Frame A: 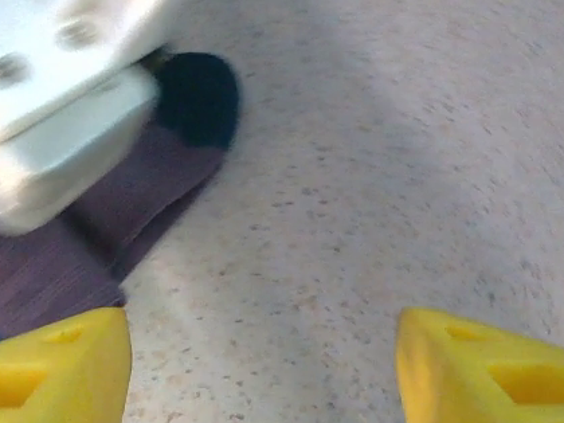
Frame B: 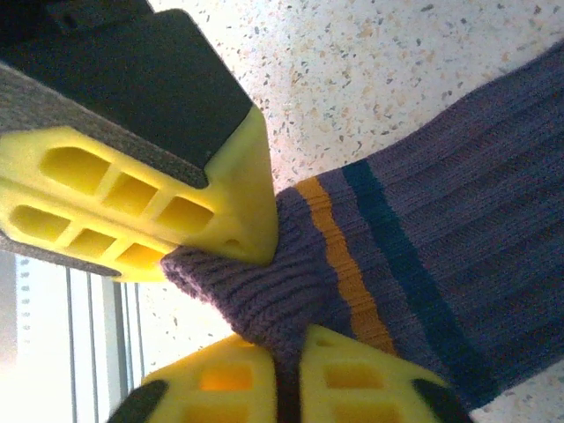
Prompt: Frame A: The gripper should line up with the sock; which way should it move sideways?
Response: left

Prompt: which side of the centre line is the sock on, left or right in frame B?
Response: right

